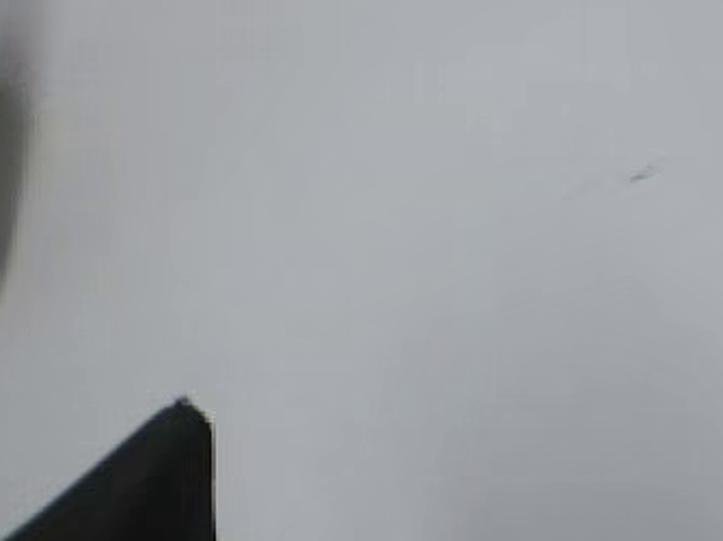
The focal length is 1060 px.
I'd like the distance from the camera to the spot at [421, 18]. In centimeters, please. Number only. 46.1
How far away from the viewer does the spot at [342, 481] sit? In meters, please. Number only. 0.353
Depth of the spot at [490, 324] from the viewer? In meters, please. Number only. 0.374
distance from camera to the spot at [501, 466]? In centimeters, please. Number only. 34.6
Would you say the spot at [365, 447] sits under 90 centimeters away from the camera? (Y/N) Y
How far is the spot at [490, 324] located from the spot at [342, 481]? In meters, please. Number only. 0.075
